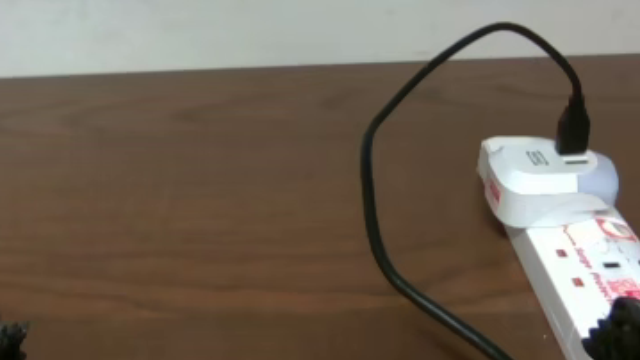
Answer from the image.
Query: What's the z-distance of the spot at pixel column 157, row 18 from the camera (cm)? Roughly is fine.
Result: about 58 cm
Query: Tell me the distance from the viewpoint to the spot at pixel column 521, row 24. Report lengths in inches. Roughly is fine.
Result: about 23 in
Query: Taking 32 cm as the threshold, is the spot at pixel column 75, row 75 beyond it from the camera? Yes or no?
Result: yes
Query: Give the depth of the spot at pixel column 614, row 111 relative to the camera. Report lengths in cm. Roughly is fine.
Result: about 49 cm
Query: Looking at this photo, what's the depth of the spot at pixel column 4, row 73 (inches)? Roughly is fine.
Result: about 24 in
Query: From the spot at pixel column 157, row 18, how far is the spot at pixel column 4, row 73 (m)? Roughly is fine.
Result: about 0.19 m
